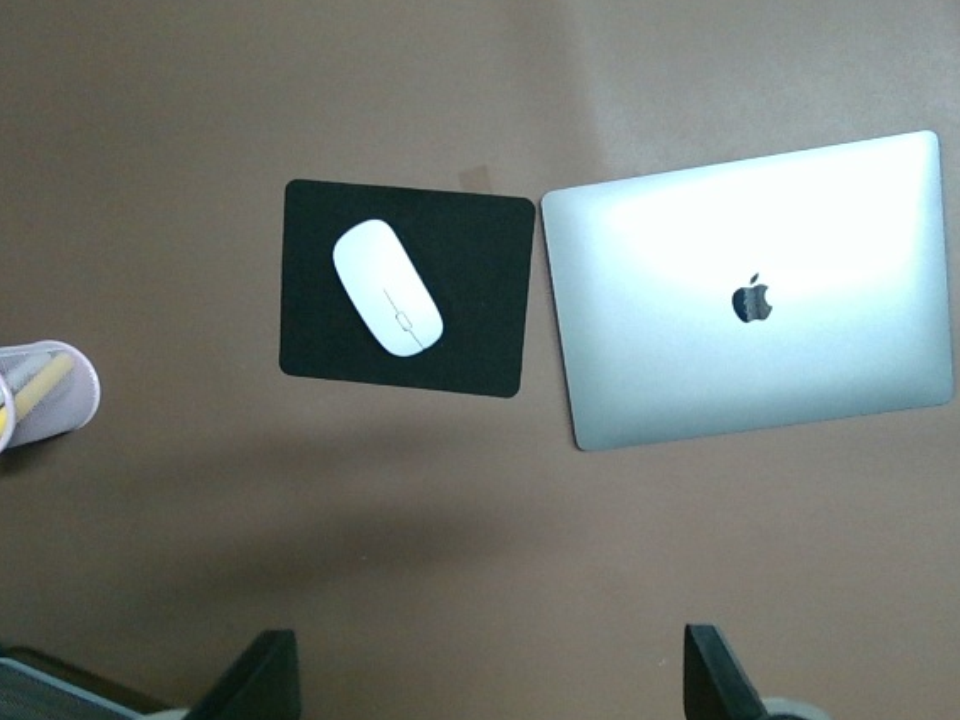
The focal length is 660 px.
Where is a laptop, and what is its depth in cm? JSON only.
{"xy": [746, 294], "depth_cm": 51.6}
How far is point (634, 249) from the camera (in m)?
0.52
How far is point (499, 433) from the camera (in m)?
0.55
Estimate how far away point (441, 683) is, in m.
0.59
